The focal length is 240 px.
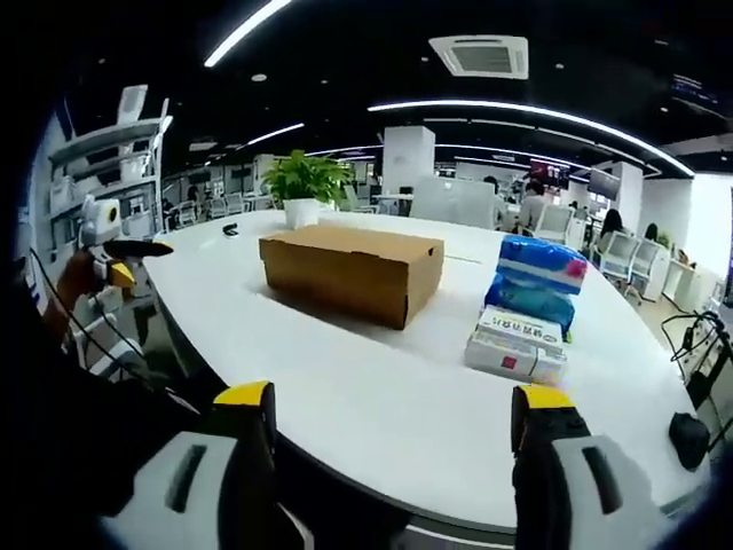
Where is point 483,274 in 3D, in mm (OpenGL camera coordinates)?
(229, 12, -526)

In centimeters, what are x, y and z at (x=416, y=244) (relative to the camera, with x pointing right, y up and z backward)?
(4.9, 5.3, -36.6)

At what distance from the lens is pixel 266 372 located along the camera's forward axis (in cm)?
22.8

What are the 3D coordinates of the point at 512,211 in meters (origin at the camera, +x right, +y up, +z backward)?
(1.635, 0.871, -2.700)

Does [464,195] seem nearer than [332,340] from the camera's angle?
No

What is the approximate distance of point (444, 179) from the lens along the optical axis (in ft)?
4.150

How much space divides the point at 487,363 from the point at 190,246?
104.7 centimetres

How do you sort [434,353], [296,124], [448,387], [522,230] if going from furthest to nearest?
[296,124], [522,230], [434,353], [448,387]

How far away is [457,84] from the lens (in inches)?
103.72

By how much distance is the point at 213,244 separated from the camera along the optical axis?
751mm

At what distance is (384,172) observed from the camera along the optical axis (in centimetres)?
545.6

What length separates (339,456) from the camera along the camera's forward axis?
0.491 ft

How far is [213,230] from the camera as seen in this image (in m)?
1.021

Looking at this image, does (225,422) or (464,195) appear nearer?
(225,422)

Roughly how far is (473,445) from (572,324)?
0.302 meters

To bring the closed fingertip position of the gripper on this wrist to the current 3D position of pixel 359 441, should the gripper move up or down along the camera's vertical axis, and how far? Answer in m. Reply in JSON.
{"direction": "down", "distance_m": 0.077}

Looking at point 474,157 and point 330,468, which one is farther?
point 474,157

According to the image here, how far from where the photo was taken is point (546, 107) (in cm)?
249.2

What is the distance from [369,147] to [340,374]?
236.02 inches

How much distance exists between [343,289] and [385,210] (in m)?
3.767

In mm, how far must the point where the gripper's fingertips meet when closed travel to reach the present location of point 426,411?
99

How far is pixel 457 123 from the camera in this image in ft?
14.358

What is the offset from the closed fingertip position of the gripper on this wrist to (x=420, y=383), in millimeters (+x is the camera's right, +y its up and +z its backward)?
(26, -51, -103)

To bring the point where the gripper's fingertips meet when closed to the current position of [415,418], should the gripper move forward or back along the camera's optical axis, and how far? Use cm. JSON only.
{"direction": "forward", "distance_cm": 6.1}

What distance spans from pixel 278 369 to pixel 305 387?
43 millimetres

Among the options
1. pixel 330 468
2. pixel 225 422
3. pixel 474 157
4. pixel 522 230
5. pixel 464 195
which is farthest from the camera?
pixel 474 157

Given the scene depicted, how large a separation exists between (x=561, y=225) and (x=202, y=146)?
6.936 m
